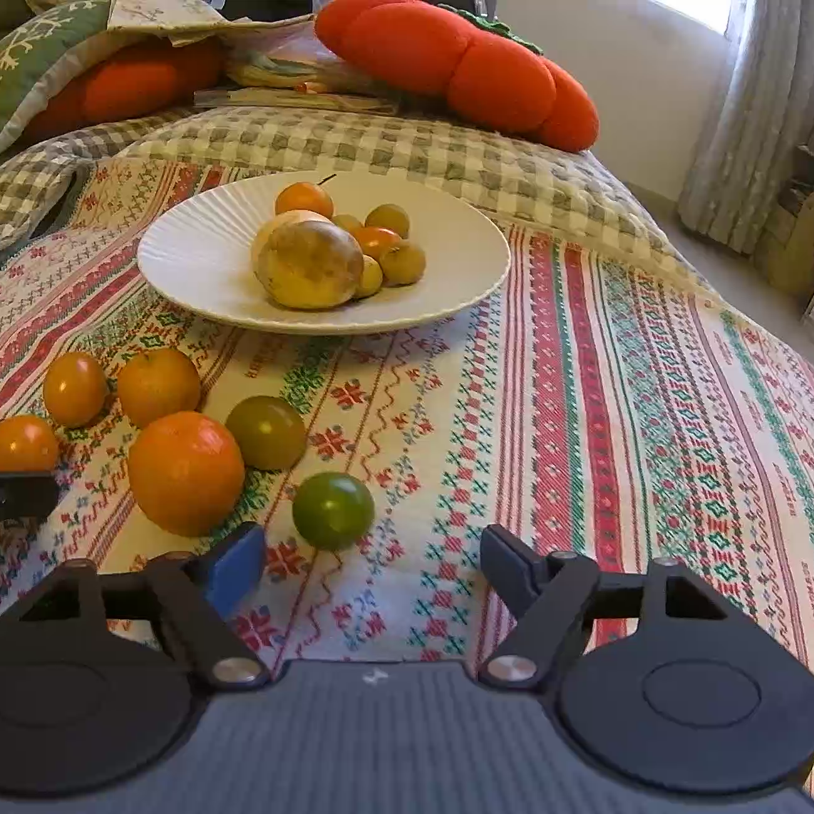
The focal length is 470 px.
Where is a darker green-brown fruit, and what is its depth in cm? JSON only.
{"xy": [267, 432], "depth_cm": 17.2}
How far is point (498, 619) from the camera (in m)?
0.148
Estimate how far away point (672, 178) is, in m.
1.650
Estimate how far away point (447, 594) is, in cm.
15.3
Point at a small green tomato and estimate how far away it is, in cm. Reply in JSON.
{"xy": [333, 510], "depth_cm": 15.0}
